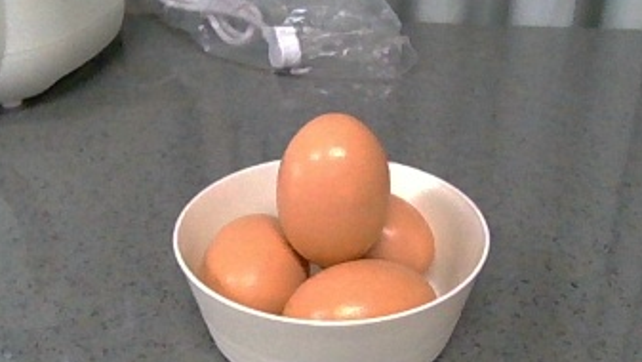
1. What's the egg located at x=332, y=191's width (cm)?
Somewhere near 4.0 cm.
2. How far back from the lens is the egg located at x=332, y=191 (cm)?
Roughly 26.4 cm.
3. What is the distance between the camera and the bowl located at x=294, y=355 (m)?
That's 0.250 m.
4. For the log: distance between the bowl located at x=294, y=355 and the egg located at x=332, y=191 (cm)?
Around 5.8 cm, point to point.
